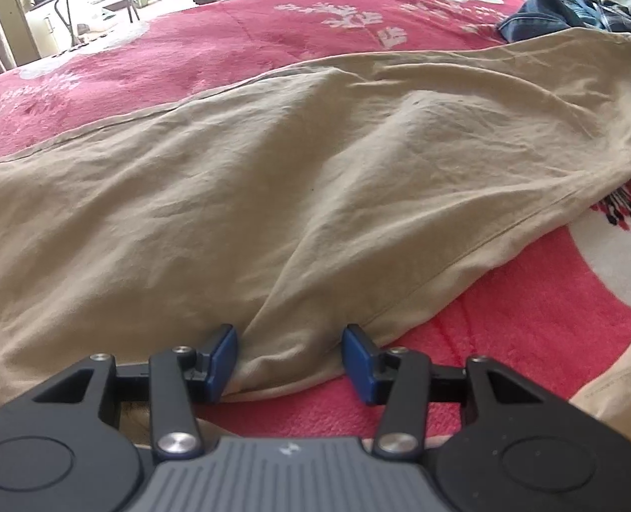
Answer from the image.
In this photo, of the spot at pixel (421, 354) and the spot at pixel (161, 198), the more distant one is the spot at pixel (161, 198).
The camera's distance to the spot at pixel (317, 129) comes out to 224 mm.
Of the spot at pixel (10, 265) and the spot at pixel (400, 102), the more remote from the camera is the spot at pixel (400, 102).
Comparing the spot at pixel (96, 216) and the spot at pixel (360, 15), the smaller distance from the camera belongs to the spot at pixel (96, 216).
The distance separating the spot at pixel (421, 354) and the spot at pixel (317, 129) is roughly 165 mm.
